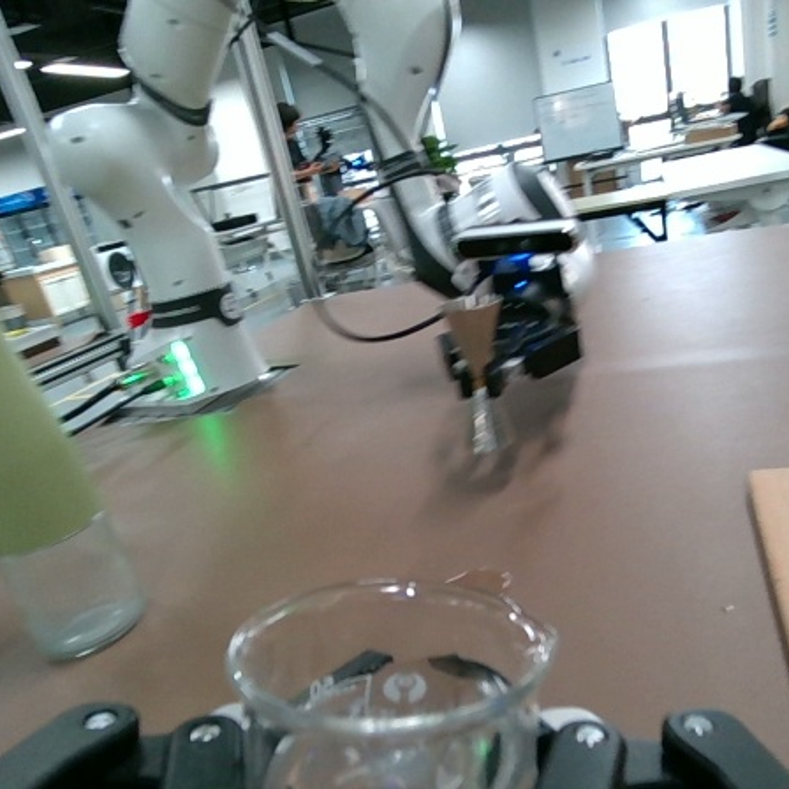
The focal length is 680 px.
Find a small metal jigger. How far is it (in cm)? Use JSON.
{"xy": [471, 316], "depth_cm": 52.7}
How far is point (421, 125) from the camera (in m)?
0.720
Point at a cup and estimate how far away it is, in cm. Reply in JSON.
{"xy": [390, 691], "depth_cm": 15.9}
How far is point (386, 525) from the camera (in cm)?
54.0
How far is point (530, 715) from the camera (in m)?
0.139
